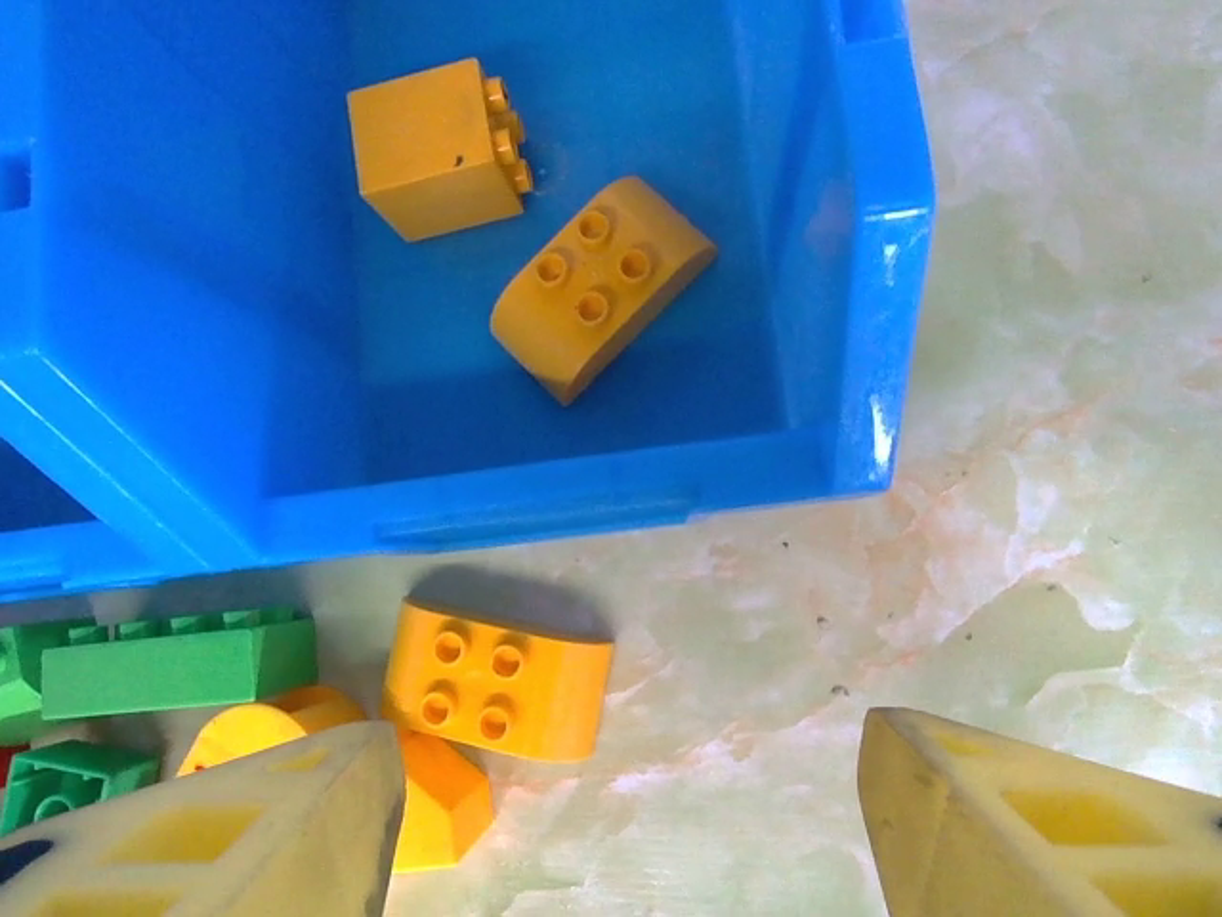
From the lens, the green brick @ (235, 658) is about 0.195 meters away.
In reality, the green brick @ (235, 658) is 0.024 meters wide.
